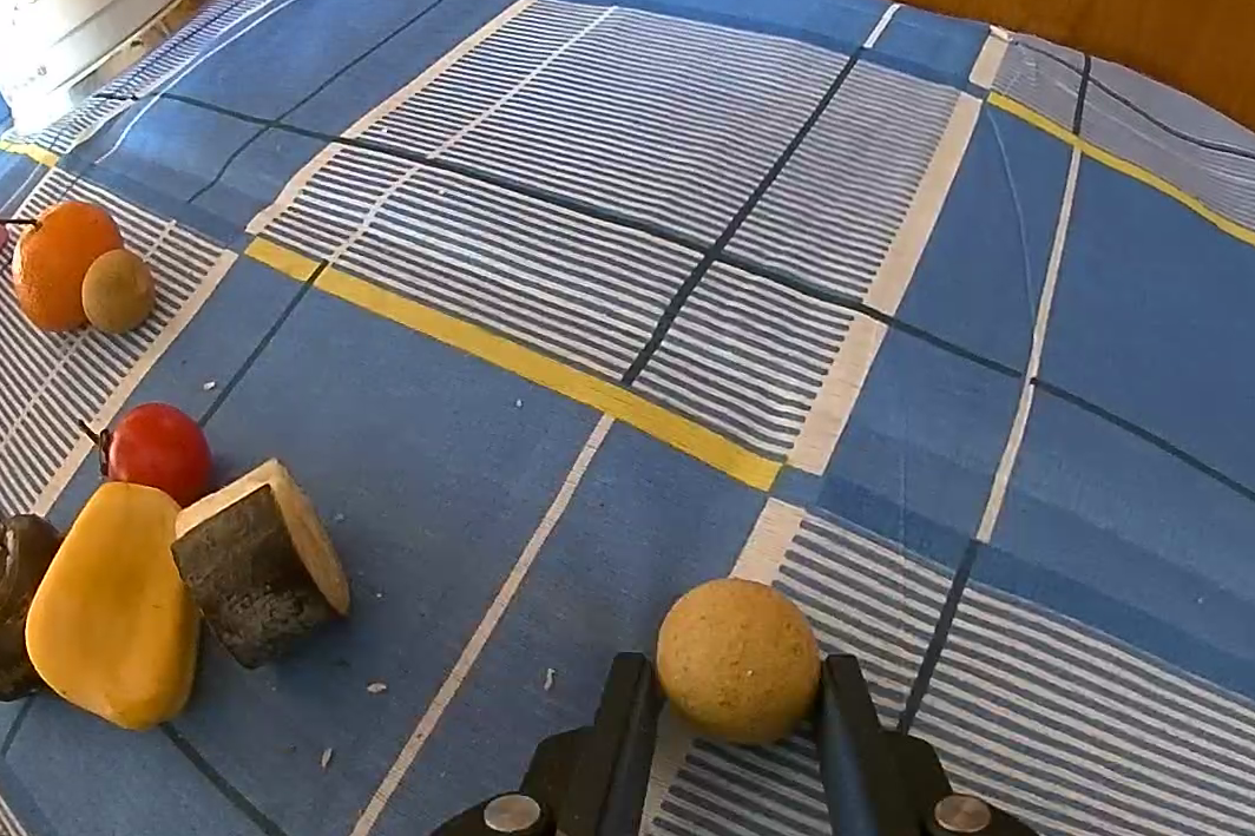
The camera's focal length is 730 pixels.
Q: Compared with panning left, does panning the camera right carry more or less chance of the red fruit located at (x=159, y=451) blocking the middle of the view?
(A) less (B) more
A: A
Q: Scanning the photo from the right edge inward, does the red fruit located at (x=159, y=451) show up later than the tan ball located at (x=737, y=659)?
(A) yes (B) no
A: A
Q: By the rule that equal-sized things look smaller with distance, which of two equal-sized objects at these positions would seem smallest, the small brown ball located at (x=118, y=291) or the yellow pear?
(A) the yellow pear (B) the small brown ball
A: B
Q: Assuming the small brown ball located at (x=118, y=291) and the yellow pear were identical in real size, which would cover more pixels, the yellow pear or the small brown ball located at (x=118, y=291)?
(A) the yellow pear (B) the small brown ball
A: A
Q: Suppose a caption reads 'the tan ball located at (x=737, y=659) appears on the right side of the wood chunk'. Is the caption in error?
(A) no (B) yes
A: A
